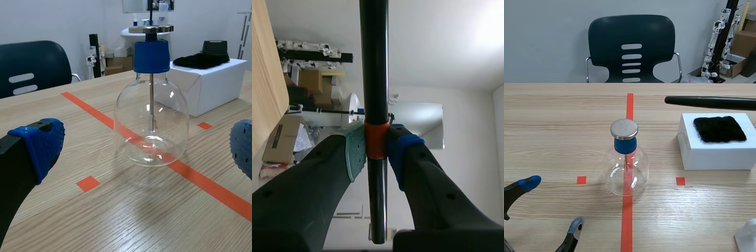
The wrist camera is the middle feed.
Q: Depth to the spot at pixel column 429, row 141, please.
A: 8.7 ft
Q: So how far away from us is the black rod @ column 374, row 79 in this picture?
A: 0.3 ft
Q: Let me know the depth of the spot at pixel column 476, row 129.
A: 8.7 ft
